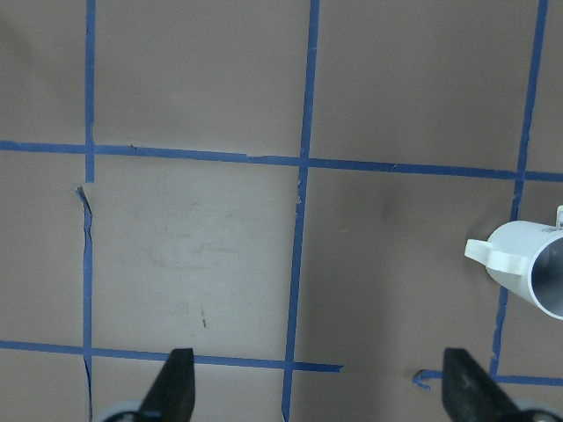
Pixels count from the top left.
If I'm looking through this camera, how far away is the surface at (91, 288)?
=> about 479mm
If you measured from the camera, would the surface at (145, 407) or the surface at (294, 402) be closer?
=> the surface at (145, 407)
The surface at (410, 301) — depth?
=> about 474mm
